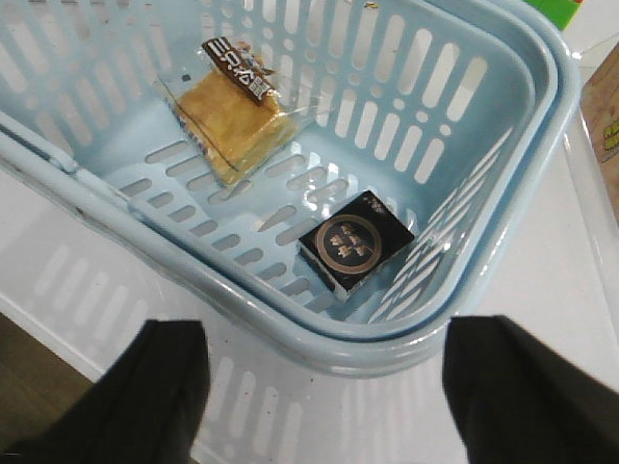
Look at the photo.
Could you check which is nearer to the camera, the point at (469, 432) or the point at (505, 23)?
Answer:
the point at (469, 432)
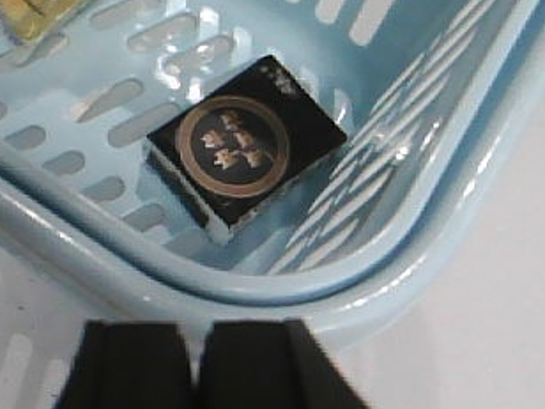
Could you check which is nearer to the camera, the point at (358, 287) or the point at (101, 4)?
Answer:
the point at (358, 287)
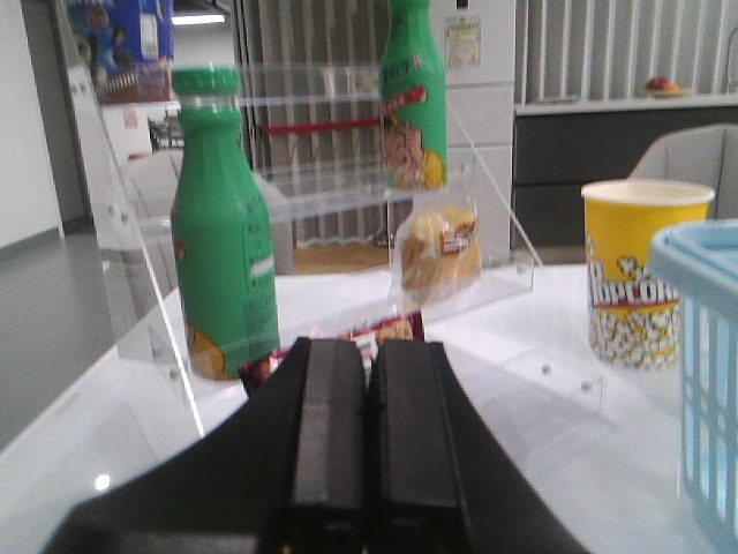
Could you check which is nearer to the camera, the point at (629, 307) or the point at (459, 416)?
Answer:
the point at (459, 416)
